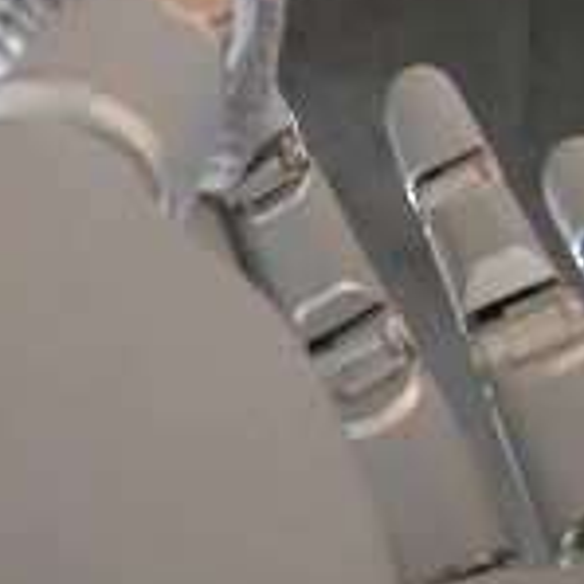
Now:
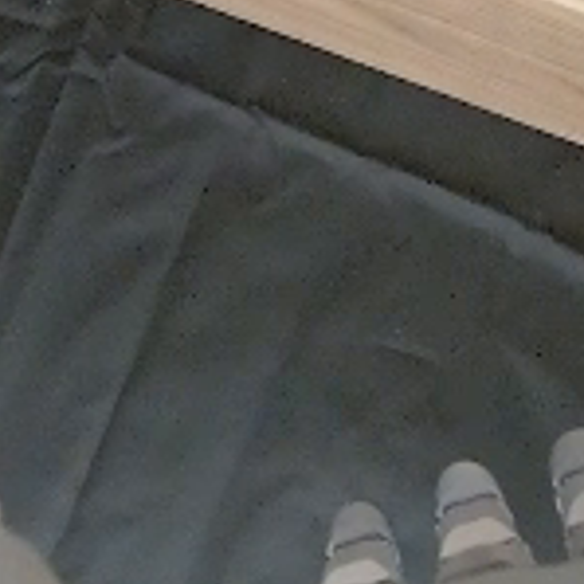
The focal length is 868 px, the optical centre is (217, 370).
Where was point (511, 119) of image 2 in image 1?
out of view
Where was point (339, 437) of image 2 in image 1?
[295, 67]
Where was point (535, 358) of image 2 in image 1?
out of view
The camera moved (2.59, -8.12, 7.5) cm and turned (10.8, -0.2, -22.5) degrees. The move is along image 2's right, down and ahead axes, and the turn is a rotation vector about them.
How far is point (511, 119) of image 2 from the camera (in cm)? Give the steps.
Same point in image 1: out of view, so can't triangulate
Depth ≈ 53.0 cm
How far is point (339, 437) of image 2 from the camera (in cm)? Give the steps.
Same point in image 1: (295, 67)
Lens distortion: small, but non-square pixels can throw off triangulation
Depth ≈ 53.5 cm
